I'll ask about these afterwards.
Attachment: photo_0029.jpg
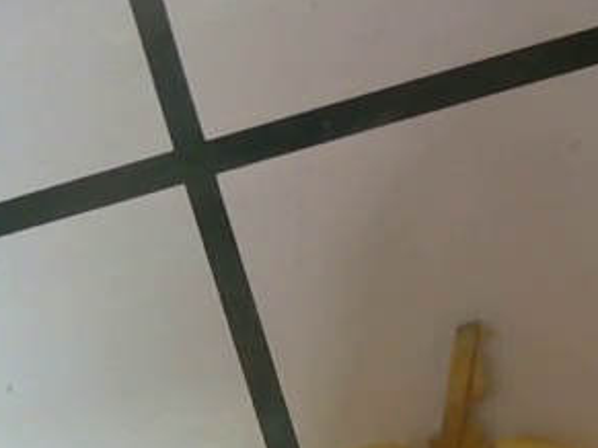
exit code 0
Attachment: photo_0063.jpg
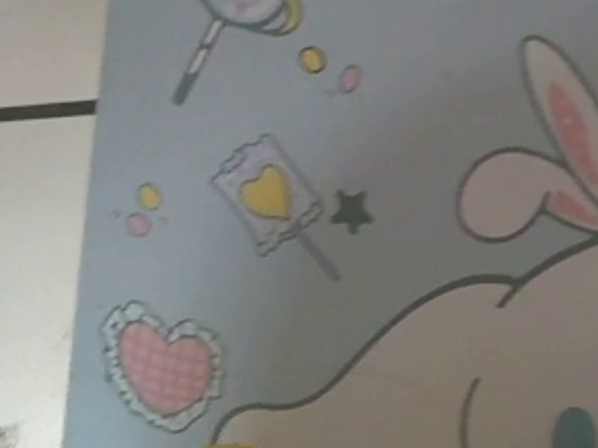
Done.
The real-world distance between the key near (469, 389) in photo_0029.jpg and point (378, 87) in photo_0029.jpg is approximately 36 millimetres.
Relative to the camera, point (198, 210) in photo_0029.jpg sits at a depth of 97 millimetres.
